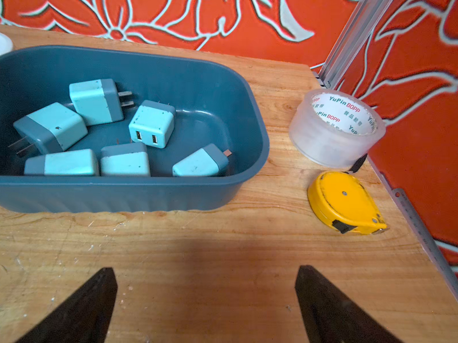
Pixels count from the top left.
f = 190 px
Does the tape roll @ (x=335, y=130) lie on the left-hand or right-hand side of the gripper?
Right.
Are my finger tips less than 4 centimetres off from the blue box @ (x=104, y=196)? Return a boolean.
False
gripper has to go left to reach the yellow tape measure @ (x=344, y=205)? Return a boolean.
False
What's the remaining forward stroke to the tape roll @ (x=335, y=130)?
5.9 inches.
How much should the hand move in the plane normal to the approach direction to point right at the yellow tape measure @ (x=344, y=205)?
5.2 inches right / 1.0 inches down.
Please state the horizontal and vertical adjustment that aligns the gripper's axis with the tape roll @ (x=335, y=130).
5.7 inches right / 1.0 inches up.
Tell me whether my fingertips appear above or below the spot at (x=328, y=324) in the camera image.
Above.
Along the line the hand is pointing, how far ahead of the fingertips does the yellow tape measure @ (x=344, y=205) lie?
3.5 inches.
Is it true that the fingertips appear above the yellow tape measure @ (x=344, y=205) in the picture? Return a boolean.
False.
